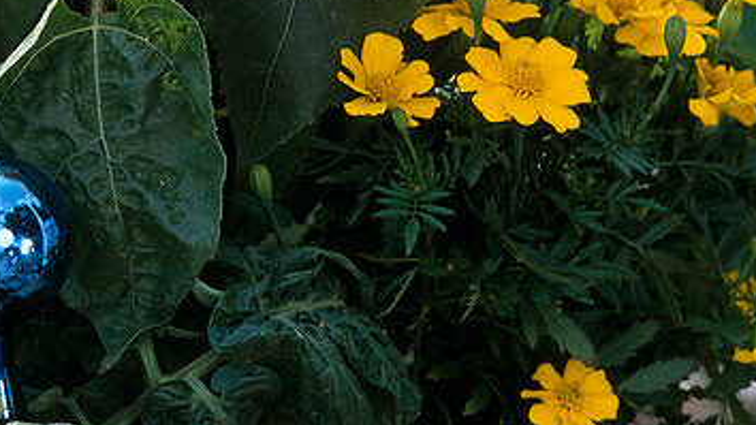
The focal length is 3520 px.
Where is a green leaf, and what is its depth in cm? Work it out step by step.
Location: (116, 152)
Edge pixels: (82, 16), (152, 325)
Size in the image = sqrt((152 - 82)^2 + (325 - 16)^2) = 317 px
Real size ≈ 13.0 cm
Depth = focal length * real size / size in the image = 3520 * 13.0 / 317 = 144.4 cm
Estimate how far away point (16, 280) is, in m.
1.40
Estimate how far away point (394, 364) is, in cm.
143.2
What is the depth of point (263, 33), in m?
1.46
